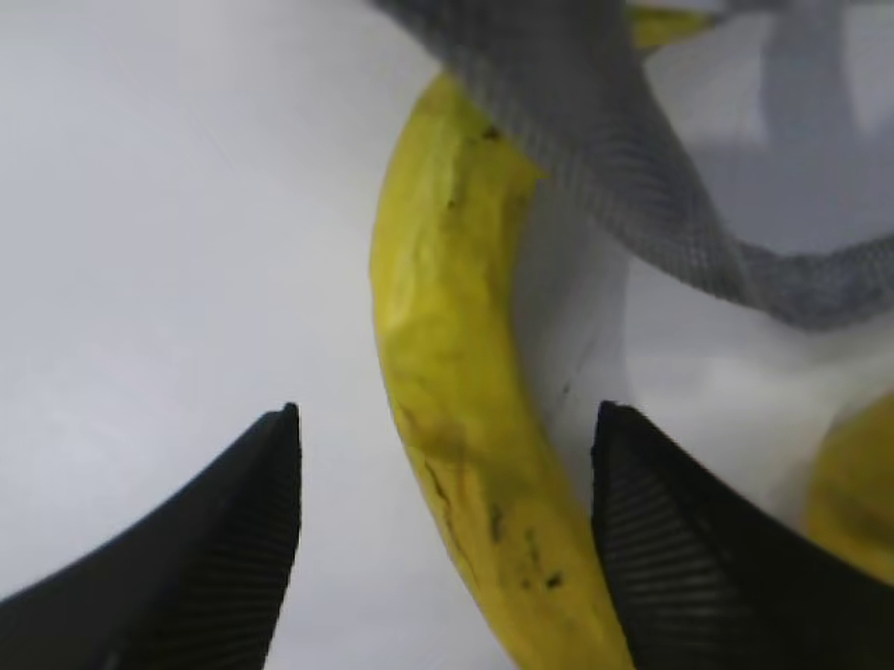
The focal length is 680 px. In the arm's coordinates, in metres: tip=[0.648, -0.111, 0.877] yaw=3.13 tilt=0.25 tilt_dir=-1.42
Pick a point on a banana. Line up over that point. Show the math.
Banana: pixel (461, 447)
Where the gripper would land: (446, 413)
Error right in the image ≈ 0.004 m
Error up in the image ≈ -0.008 m
Image right, in the arm's axes = (cos(yaw), sin(yaw)) = (cos(3.13), sin(3.13)) = (-1.000, 0.012)
Image up, in the arm's axes = (-sin(yaw), cos(yaw)) = (-0.012, -1.000)
Move = error right × image right + error up × image up = 0.004 × (-1.000, 0.012) + (-0.008) × (-0.012, -1.000) = (-0.004, 0.008) m
Target = tip + move = (0.648, -0.111) + (-0.004, 0.008) = (0.644, -0.103) m
Distance to move = √((-0.004)² + 0.008²) = 0.009 m
Lined up already (within 0.02 m)? 0.009 < 0.02, so yes
